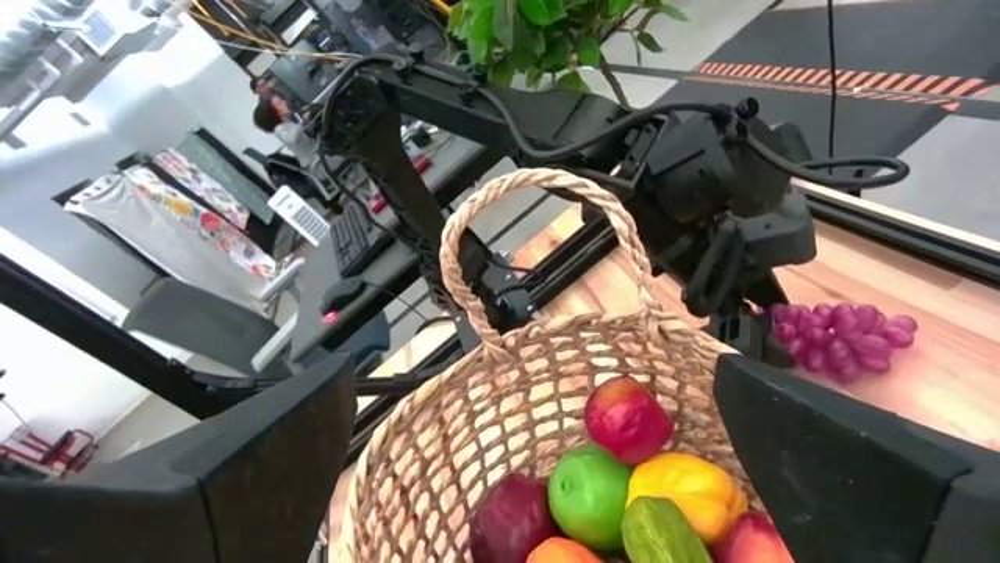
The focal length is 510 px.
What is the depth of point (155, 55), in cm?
464.2
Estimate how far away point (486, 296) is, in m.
0.732
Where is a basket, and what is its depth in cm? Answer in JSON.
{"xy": [488, 424], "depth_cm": 42.7}
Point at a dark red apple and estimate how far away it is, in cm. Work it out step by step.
Position in the image: (511, 518)
Opposite edges: (474, 518), (550, 518)
Size in pixels = 550 - 474 = 76 px
Actual size ≈ 6.3 cm
Depth = focal length · actual size / size in pixels = 510 · 6.3 / 76 = 42.3 cm
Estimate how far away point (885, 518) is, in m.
0.066
